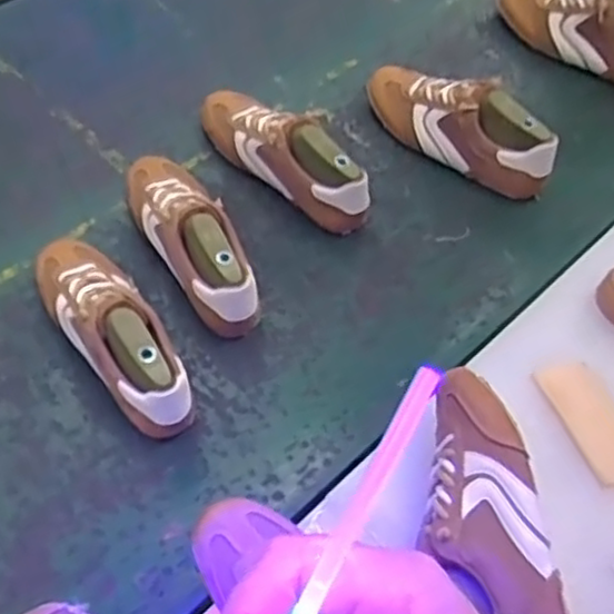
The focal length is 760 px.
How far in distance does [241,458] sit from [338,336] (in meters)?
0.181

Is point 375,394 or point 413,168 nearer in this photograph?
point 375,394

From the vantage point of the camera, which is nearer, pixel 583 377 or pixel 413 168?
pixel 583 377

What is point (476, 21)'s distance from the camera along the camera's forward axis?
1226 millimetres

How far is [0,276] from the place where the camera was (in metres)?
0.829

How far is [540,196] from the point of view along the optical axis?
38.88 inches

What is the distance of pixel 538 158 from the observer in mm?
948

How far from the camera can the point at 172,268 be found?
83.0cm

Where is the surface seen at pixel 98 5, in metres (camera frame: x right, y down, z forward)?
(-0.314, -0.450, 1.147)

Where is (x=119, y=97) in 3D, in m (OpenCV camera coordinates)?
(-0.260, -0.288, 1.052)

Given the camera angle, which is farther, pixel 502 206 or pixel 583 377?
pixel 502 206

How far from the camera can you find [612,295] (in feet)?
2.624

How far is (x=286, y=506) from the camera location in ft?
2.252

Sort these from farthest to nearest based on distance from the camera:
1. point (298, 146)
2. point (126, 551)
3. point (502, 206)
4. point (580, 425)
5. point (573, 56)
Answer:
point (573, 56), point (502, 206), point (298, 146), point (580, 425), point (126, 551)

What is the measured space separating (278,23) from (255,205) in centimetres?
33.9

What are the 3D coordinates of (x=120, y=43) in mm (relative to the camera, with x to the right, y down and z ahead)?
(-272, -379, 1109)

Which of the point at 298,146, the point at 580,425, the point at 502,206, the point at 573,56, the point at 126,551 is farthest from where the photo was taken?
the point at 573,56

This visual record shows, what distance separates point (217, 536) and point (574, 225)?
61.7cm

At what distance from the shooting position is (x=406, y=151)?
3.385 feet

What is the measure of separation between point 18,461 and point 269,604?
1.826ft

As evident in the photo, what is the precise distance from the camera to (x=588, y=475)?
2.259 ft

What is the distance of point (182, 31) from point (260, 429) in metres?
0.665

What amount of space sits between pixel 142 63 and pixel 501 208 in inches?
21.07
